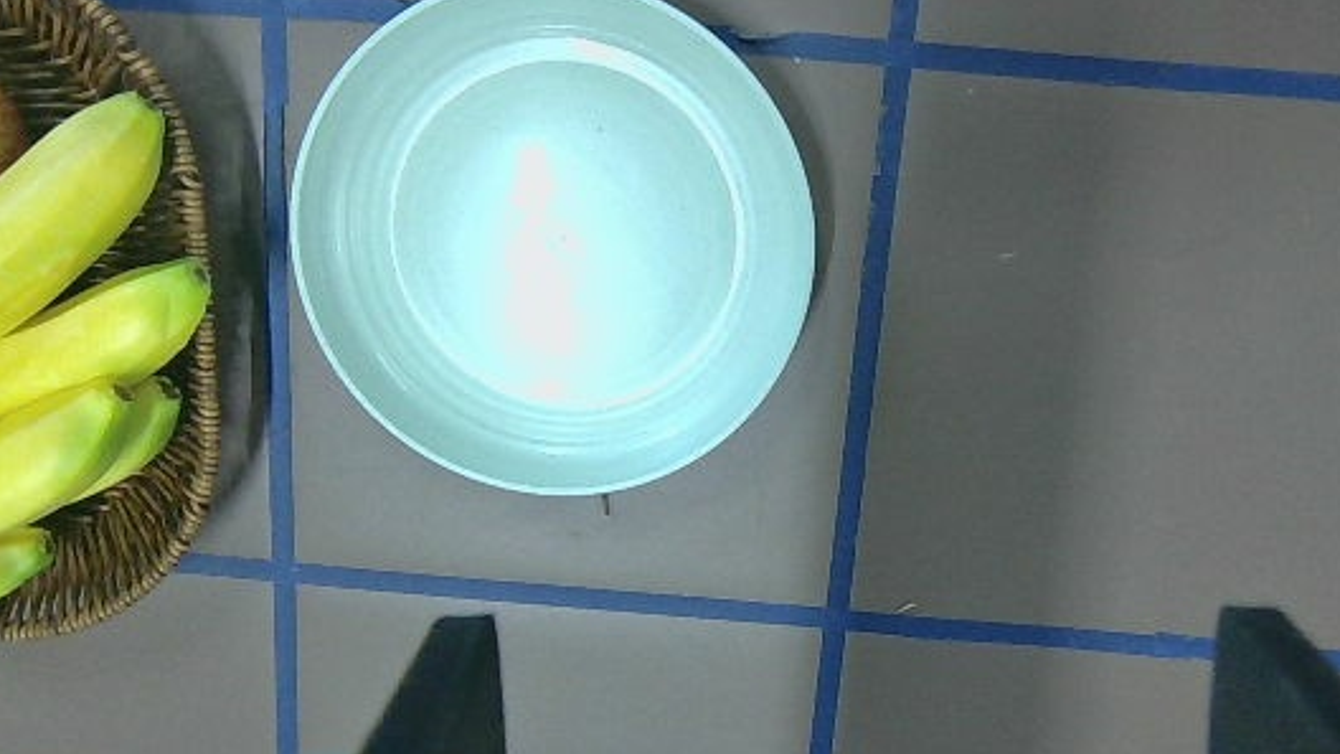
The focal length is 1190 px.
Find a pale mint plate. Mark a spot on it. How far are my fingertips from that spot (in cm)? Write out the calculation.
Where the fingertips would meet: pixel (854, 637), depth ≈ 15.9 cm
Pale mint plate: pixel (554, 239), depth ≈ 46.1 cm
Ahead = object depth - fingertip depth = 46.1 - 15.9 = 30.2 cm
Right of the fingertips ≈ -9.4 cm
Down from the fingertips ≈ -8.1 cm
Straight-line distance = √(ahead² + right² + down²) = √(30.2² + (-9.4)² + (-8.1)²) = 32.6 cm
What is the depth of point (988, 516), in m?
0.494
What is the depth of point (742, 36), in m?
0.445
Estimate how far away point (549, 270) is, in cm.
46.4
